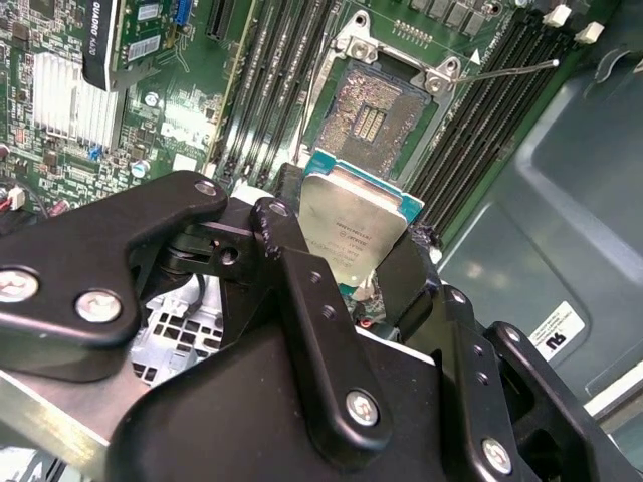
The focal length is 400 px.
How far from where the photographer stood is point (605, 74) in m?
0.199

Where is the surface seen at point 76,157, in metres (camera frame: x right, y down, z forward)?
(-0.152, -0.051, 0.247)

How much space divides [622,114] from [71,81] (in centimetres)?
28.0

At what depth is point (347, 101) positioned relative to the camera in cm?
22.6

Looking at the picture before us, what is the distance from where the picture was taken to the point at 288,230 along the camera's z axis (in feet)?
0.336

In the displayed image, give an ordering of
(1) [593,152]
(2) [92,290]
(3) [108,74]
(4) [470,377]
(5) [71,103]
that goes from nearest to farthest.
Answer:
1. (2) [92,290]
2. (4) [470,377]
3. (3) [108,74]
4. (1) [593,152]
5. (5) [71,103]

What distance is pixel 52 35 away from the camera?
21.0 cm

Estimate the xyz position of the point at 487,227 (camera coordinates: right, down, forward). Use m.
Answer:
(0.105, -0.007, 0.248)

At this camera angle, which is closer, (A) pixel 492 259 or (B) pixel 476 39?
(B) pixel 476 39

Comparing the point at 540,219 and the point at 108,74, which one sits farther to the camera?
the point at 540,219

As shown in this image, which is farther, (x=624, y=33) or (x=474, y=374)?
(x=624, y=33)

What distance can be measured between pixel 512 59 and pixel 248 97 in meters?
0.146

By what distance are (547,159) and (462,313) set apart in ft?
0.510

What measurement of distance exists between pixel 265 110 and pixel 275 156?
28mm

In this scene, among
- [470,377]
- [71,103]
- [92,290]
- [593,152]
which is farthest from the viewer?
[71,103]

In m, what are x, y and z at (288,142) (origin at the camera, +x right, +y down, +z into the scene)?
(-0.019, -0.058, 0.239)

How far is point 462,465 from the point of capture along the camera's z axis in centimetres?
6.5

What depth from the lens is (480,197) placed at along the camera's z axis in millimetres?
260

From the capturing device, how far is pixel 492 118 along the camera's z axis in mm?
230

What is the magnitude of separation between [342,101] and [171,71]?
97 millimetres

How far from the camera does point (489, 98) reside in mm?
223

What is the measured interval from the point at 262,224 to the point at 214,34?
0.151 m

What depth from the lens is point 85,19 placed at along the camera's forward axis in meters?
0.146
